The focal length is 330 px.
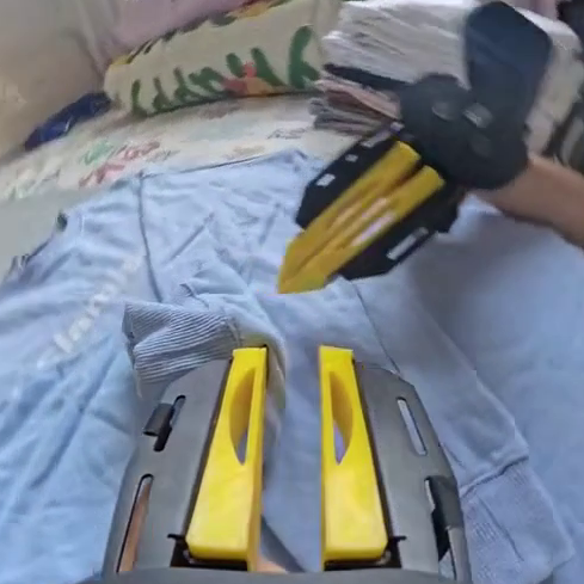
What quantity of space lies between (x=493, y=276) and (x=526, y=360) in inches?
3.36

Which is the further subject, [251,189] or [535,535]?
[251,189]

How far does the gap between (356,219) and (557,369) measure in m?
0.177

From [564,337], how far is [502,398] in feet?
0.292

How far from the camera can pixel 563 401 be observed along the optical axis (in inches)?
6.75

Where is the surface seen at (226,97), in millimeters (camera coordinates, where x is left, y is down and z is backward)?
(194, -590, -922)

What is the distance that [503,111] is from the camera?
0.185 meters

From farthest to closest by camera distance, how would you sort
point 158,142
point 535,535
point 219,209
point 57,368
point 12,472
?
point 158,142, point 219,209, point 57,368, point 12,472, point 535,535

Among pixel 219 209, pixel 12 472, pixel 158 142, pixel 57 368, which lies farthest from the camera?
pixel 158 142

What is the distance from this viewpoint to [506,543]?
4.55 inches

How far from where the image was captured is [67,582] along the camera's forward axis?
11.7 centimetres

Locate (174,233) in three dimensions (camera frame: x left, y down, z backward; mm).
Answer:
(131, -68, -366)

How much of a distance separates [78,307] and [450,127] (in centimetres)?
36.1

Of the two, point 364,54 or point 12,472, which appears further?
point 364,54

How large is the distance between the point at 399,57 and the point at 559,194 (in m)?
0.314

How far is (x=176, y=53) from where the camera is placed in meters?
0.872

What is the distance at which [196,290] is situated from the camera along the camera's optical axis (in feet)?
0.930

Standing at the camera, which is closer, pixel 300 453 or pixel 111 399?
pixel 300 453

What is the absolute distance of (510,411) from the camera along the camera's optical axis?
6.80 inches

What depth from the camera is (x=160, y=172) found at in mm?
491

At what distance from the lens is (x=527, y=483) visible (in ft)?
0.447

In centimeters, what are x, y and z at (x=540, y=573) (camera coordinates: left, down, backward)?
(-12.9, 13.7, -10.1)

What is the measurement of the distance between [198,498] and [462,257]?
0.288 m
